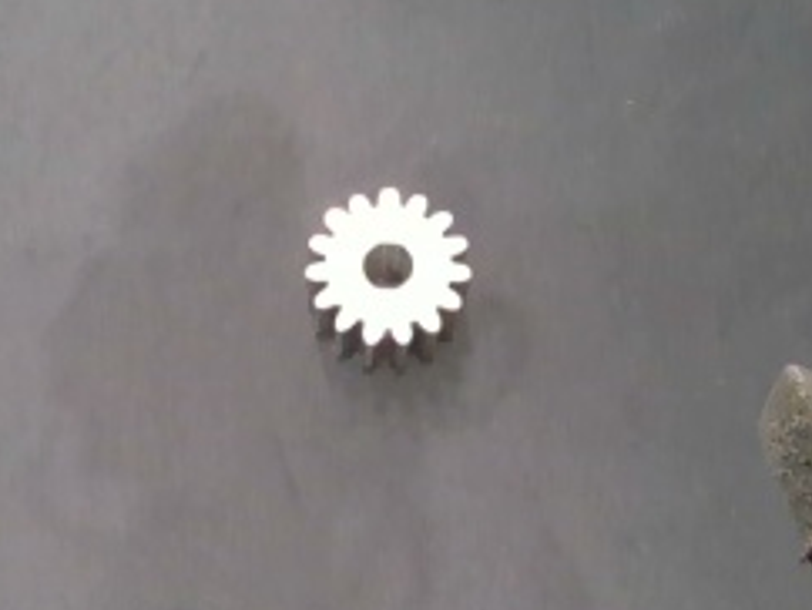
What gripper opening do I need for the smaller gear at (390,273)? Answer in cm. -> That'd be about 4.7 cm.
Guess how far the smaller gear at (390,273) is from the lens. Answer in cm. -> 35.9 cm or so.
